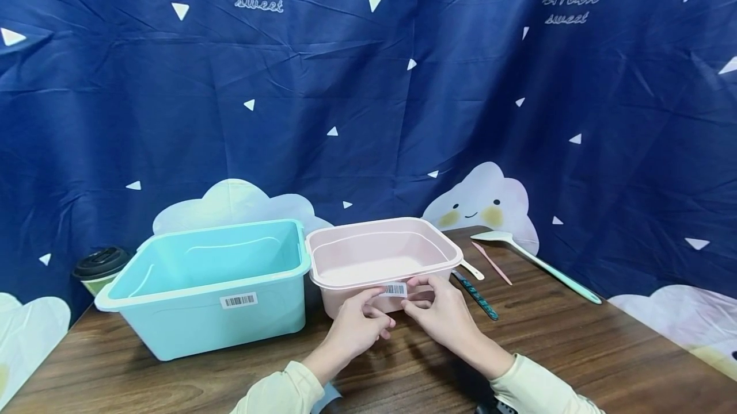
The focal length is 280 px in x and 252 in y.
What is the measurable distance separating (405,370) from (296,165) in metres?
0.479

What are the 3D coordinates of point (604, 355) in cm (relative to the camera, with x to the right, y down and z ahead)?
(39.1, 26.7, 44.2)

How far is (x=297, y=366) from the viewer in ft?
1.054

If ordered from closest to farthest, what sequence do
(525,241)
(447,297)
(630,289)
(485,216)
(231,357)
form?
(447,297), (231,357), (630,289), (525,241), (485,216)

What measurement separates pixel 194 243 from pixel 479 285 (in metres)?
0.614

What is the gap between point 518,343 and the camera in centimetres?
46.4

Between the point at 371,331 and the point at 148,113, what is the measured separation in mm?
553

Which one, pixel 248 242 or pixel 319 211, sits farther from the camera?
pixel 319 211

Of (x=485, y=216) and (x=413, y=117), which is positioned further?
(x=485, y=216)

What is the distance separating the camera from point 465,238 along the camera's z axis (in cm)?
79.1

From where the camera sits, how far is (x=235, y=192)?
23.21 inches

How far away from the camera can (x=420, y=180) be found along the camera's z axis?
680 mm

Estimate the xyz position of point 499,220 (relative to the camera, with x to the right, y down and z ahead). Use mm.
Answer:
(412, 47, 821)

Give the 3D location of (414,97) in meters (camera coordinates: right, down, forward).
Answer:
(0.114, -0.264, 0.596)

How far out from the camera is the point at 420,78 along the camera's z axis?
0.582 m

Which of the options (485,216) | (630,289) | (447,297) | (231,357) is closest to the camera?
(447,297)

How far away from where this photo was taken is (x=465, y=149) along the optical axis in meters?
0.658

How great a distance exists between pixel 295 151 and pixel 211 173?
0.182 metres

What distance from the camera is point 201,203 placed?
59.4 cm

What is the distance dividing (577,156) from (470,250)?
33.6cm

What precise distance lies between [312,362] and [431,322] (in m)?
0.162

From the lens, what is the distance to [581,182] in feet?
1.886

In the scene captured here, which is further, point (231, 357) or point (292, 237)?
point (292, 237)
